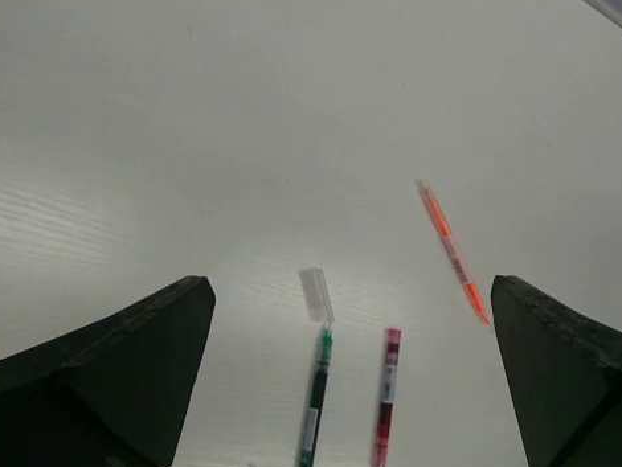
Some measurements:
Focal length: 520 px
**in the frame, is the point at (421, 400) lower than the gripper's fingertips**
yes

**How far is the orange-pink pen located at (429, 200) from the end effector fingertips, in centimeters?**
32

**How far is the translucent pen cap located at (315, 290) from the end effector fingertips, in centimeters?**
25

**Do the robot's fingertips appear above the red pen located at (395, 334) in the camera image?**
yes

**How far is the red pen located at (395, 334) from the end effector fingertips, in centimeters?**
29

